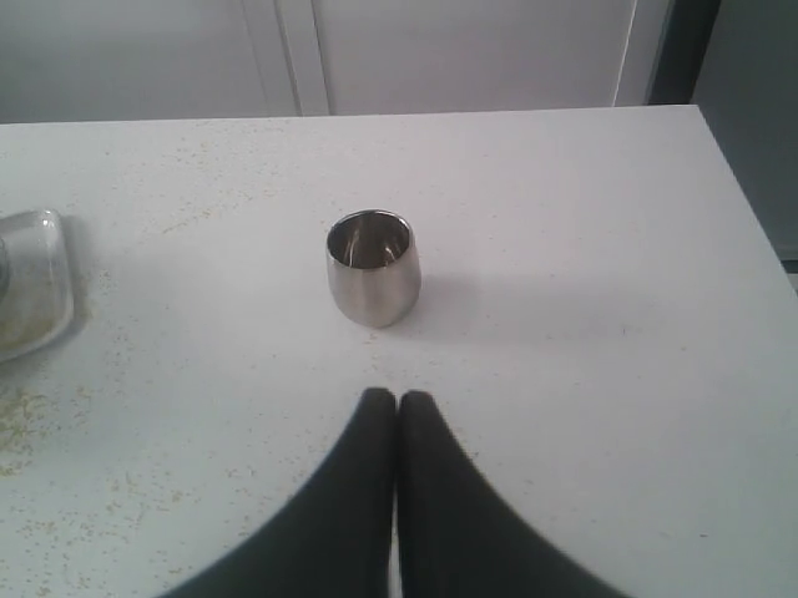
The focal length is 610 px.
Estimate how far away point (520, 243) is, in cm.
55.7
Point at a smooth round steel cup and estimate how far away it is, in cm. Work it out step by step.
Pixel: (372, 256)
Edges: (371, 210), (376, 326)
Size in pixels = √((376 − 371)² + (326 − 210)²) = 116 px
True size ≈ 9.2 cm
Distance from the camera = focal length × true size ÷ size in pixels = 610 × 9.2 ÷ 116 = 48.4 cm
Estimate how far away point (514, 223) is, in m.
0.576
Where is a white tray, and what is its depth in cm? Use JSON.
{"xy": [38, 305], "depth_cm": 54.8}
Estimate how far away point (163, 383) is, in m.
0.482
